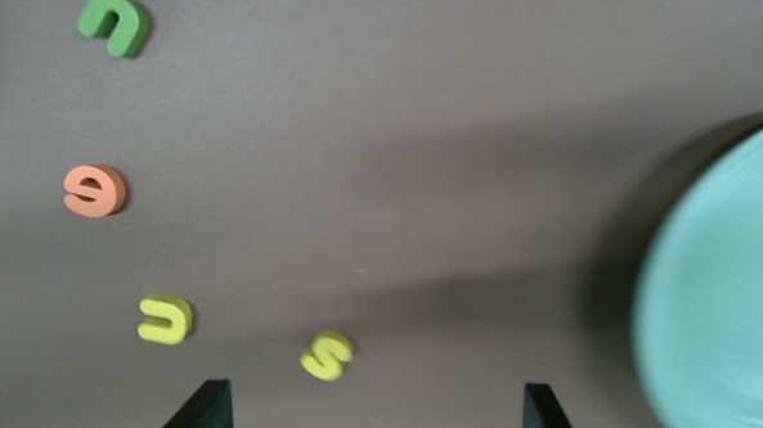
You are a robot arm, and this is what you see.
If the camera pans left, will the orange letter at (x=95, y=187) drift toward the middle of the frame?
yes
Laying a cloth over one half of the frame, right or left, which half leaves the orange letter covered?
left
Would rotating the camera to the left push the blue plate at (x=727, y=318) further from the centre of view?
yes
